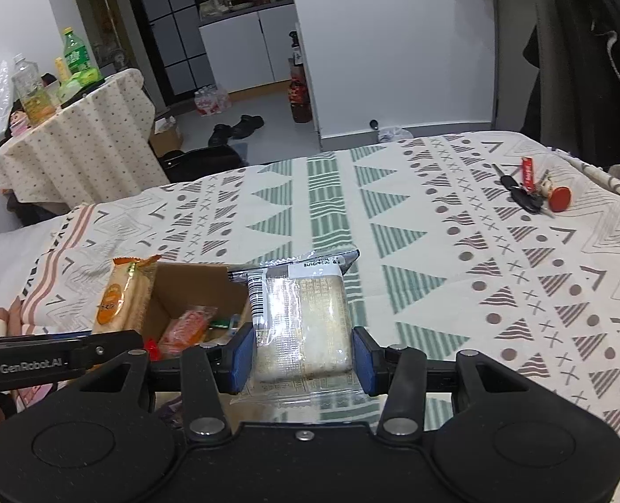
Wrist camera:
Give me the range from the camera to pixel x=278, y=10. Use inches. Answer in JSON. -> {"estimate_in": 80.9}
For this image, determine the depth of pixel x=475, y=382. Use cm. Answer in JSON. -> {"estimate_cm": 7.1}
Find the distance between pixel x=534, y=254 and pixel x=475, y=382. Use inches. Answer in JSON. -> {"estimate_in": 15.1}
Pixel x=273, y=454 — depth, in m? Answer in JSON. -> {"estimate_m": 0.050}
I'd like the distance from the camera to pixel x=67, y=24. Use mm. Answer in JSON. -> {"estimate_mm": 1055}
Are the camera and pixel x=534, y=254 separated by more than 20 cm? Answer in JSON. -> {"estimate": true}
